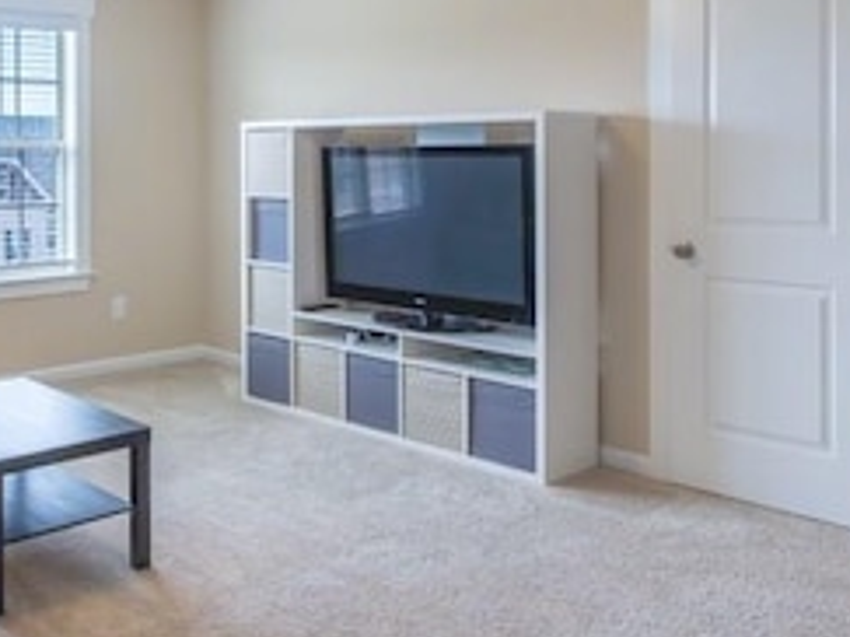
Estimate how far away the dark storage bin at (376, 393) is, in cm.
465.2
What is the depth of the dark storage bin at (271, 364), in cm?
517.8
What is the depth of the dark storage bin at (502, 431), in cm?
413.7
